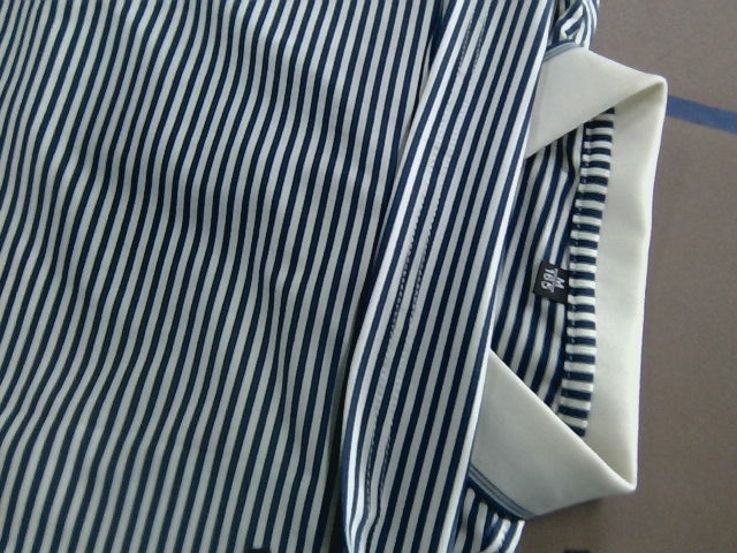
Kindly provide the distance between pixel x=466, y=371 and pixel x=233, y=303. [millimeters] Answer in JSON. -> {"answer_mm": 95}
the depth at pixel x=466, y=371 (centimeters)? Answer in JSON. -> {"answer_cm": 19.4}
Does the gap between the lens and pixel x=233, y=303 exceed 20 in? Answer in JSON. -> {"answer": false}
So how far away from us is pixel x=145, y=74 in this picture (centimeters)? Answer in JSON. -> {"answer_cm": 22.7}
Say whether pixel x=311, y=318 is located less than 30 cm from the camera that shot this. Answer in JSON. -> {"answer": true}
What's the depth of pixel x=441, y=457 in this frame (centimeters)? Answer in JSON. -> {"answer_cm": 19.1}
